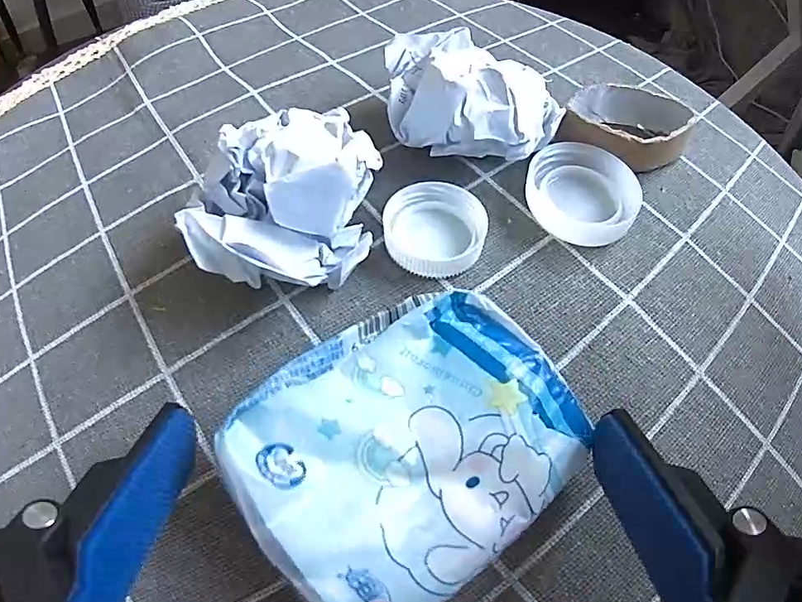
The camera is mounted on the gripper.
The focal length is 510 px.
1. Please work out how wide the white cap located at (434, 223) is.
1.2 in
